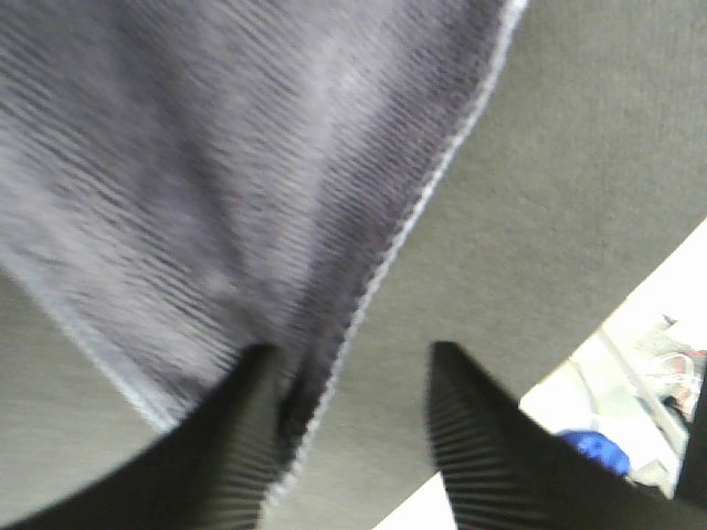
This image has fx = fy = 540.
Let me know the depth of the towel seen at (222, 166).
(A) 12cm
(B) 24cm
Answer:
A
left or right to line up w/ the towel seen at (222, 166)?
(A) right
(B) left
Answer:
B
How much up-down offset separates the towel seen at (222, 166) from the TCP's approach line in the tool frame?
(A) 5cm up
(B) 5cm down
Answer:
A
